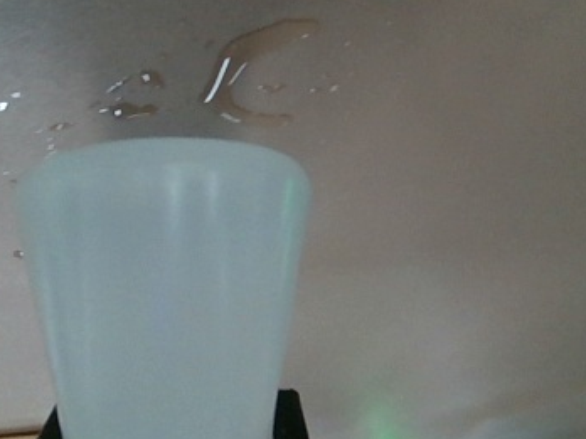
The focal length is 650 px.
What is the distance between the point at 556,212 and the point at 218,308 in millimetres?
325

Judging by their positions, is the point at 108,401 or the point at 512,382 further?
the point at 512,382

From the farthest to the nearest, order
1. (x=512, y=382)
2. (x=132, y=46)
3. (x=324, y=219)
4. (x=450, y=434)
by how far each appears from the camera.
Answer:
1. (x=450, y=434)
2. (x=512, y=382)
3. (x=324, y=219)
4. (x=132, y=46)

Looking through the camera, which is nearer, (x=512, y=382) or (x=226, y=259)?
(x=226, y=259)

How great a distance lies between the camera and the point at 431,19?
249mm

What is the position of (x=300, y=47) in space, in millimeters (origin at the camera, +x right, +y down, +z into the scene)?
(3, -65, 244)

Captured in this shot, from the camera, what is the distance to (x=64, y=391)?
132 millimetres

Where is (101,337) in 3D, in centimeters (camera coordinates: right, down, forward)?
(-3.8, 2.3, 12.8)

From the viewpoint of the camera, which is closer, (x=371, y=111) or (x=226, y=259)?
(x=226, y=259)

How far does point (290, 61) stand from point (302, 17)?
0.021 m

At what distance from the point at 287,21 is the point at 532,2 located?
9.7 cm

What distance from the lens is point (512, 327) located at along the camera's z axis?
0.564 m

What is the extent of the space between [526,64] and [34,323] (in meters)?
0.296

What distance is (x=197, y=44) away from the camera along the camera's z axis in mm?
230

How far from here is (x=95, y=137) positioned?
0.256 meters

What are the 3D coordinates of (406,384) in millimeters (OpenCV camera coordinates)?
(105, 154, 635)

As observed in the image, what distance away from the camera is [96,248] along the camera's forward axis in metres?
0.129

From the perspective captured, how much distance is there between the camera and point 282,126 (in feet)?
0.916

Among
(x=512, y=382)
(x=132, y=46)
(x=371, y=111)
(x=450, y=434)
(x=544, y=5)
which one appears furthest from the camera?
(x=450, y=434)

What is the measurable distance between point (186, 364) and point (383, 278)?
0.308m

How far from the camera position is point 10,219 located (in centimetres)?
28.7

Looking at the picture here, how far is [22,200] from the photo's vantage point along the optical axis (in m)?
0.140

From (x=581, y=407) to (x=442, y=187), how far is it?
65.7 centimetres
